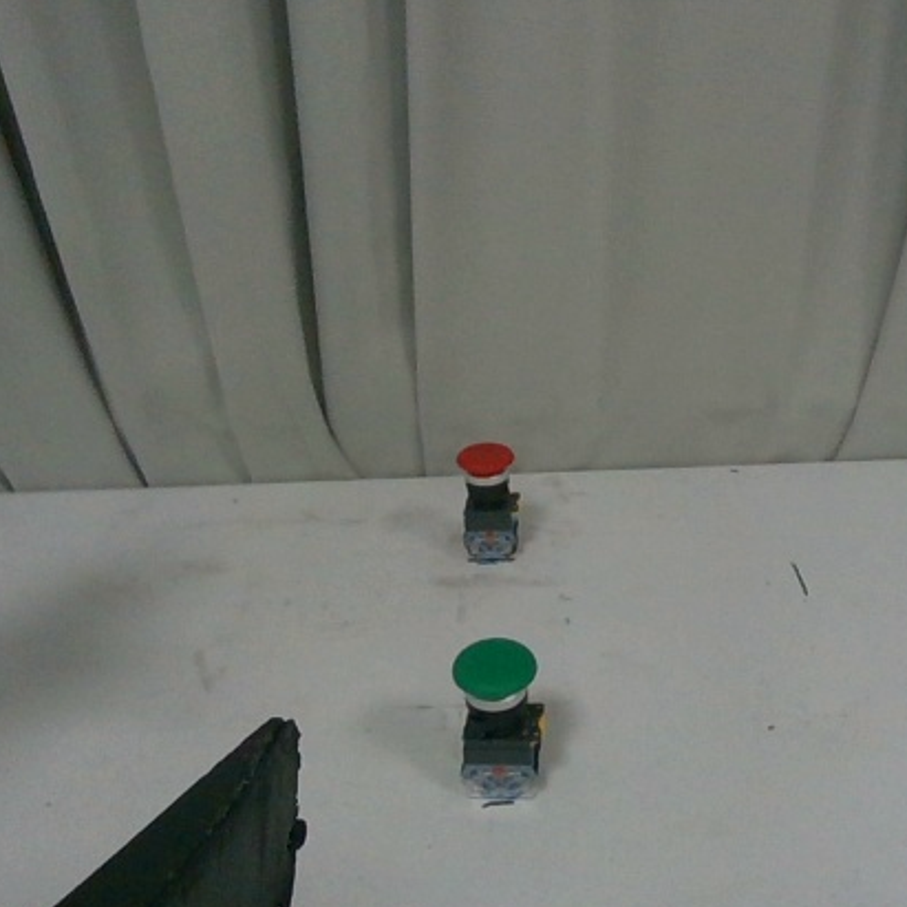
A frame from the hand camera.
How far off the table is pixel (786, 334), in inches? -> Its height is 4.7 in.
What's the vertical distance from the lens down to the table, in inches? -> The camera is at 13.2 in.
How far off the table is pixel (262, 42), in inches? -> Its height is 12.5 in.
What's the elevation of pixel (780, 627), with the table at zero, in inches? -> It's 0.0 in up.
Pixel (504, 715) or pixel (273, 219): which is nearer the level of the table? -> It's pixel (504, 715).
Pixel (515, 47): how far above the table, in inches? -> It's 12.2 in up.
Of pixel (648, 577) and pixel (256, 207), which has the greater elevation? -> Pixel (256, 207) is higher.
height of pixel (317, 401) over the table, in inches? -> It's 3.1 in up.
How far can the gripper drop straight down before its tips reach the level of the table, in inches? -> The tips are 10.4 in up.
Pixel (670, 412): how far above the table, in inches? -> Its height is 2.2 in.
